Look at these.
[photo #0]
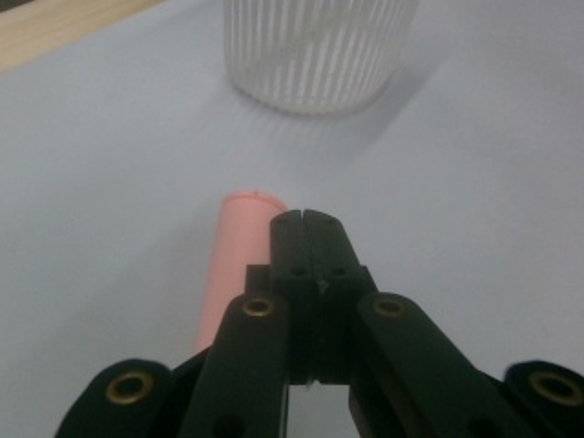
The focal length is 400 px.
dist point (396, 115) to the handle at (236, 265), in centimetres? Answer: 17 centimetres
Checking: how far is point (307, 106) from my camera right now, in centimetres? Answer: 24 centimetres
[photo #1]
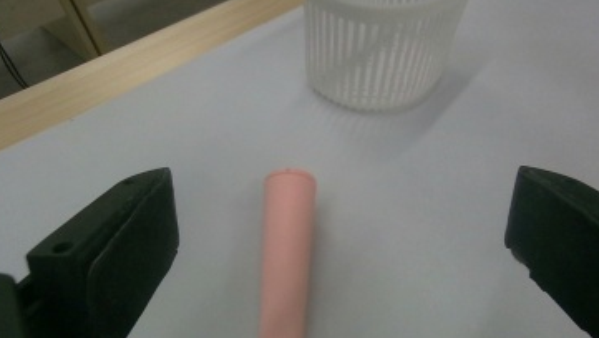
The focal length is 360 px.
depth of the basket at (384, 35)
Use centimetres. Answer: 22 centimetres
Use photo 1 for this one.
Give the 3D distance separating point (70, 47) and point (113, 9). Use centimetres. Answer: 26 centimetres
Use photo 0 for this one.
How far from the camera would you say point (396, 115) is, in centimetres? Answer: 26 centimetres
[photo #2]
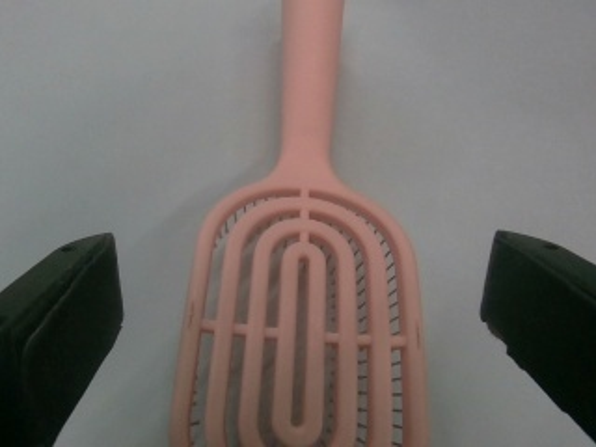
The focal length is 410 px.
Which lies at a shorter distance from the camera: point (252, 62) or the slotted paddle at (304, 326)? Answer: the slotted paddle at (304, 326)
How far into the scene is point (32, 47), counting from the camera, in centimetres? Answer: 19 centimetres
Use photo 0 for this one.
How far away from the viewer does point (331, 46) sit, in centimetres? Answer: 20 centimetres
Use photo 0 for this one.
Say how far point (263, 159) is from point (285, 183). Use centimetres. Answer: 2 centimetres
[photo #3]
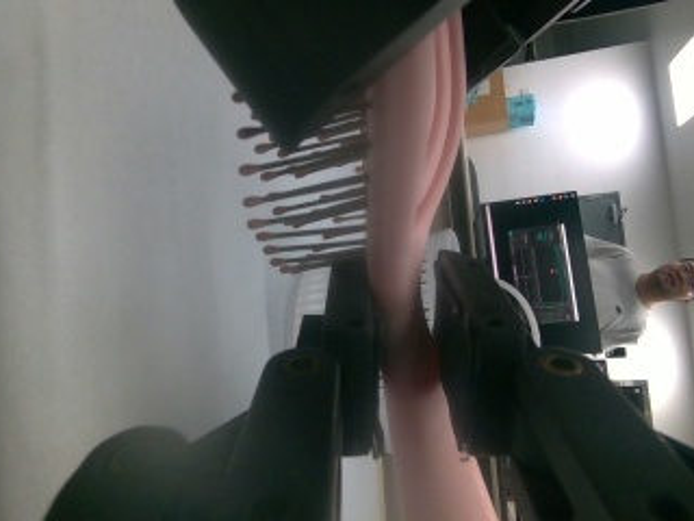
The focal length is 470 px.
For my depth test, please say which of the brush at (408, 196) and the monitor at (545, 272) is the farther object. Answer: the monitor
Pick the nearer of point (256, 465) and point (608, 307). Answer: point (256, 465)
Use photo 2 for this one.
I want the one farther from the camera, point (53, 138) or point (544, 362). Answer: point (53, 138)
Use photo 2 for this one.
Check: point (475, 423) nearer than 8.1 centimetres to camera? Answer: no
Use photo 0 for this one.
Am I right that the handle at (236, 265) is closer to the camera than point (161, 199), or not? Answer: yes
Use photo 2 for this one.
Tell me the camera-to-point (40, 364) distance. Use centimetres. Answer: 6 centimetres
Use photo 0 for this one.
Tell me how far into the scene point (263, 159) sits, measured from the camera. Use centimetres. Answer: 23 centimetres
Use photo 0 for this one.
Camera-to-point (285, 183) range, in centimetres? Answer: 22 centimetres
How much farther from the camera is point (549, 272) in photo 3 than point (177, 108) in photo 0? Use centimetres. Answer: 148 centimetres
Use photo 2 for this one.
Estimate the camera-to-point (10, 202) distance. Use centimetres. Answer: 16 centimetres
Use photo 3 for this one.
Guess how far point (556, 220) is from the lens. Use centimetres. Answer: 173 centimetres
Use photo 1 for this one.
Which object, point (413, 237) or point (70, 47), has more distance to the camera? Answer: point (70, 47)
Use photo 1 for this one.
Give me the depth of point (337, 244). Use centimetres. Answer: 22 centimetres
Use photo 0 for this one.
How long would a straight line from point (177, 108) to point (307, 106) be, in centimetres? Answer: 8 centimetres
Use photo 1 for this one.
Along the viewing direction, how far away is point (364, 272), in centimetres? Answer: 21 centimetres
